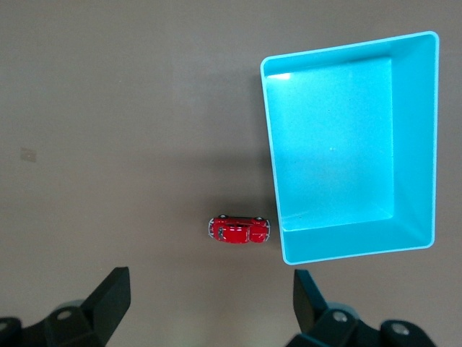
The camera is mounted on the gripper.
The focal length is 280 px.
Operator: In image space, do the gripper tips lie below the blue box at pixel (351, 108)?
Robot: yes
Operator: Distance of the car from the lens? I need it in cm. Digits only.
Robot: 51
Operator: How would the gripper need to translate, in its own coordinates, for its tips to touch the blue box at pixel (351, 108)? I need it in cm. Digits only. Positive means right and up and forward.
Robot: +23, +14, +35
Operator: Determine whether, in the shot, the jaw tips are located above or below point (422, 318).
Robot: above
